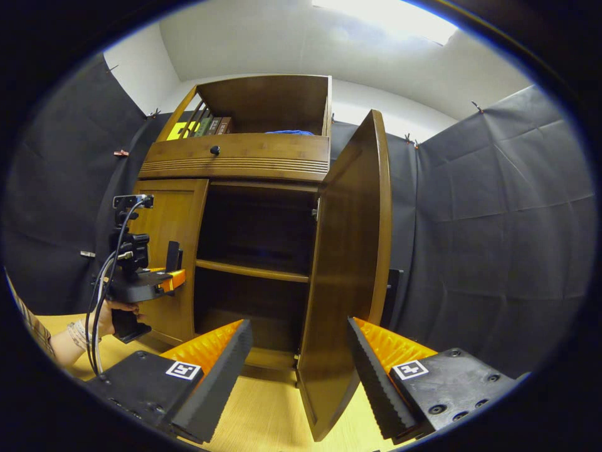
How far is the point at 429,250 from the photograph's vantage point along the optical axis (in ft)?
2.94

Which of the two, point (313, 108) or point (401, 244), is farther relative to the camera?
point (401, 244)

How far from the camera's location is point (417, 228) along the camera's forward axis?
3.370ft

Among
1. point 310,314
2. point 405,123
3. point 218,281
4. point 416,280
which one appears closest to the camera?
point 310,314

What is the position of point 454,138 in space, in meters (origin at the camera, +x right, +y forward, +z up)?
(0.857, 0.773, 0.560)

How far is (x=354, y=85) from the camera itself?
1.71m

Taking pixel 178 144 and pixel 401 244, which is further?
pixel 401 244

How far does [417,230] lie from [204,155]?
3.646ft

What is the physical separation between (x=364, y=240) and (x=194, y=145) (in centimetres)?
55.0

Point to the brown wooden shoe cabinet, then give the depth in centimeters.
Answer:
(237,156), 46.2 centimeters

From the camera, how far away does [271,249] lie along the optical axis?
78.1 cm

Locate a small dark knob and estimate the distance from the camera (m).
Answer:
[214,149], 0.447 m

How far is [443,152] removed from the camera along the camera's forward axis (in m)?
0.88

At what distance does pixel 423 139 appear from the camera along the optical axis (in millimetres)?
1192

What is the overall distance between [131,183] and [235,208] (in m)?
0.76

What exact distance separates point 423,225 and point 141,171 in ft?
4.28

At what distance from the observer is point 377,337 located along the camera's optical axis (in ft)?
0.34

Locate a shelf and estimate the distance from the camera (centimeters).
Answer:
[253, 271], 43.6 centimeters

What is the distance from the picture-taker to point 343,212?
24.3 cm

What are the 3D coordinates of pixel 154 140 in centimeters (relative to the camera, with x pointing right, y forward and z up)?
(-93.9, 93.1, 63.1)

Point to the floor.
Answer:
(266,415)
